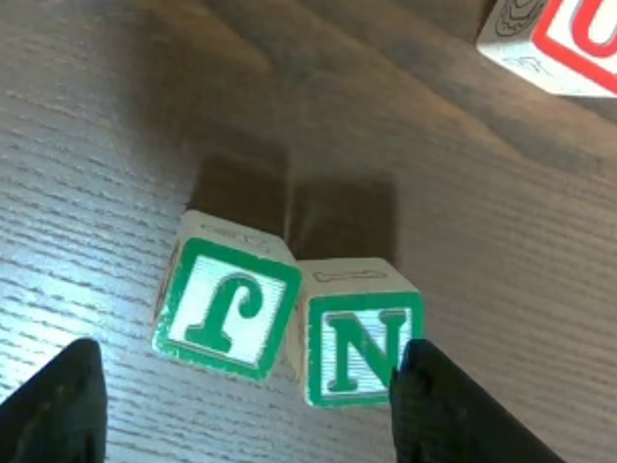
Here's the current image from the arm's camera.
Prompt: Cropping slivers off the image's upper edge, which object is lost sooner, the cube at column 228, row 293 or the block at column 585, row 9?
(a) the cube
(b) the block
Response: (b)

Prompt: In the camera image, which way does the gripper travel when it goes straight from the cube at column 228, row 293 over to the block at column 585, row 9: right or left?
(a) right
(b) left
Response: (a)

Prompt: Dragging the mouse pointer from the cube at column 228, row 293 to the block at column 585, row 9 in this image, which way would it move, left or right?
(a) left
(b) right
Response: (b)

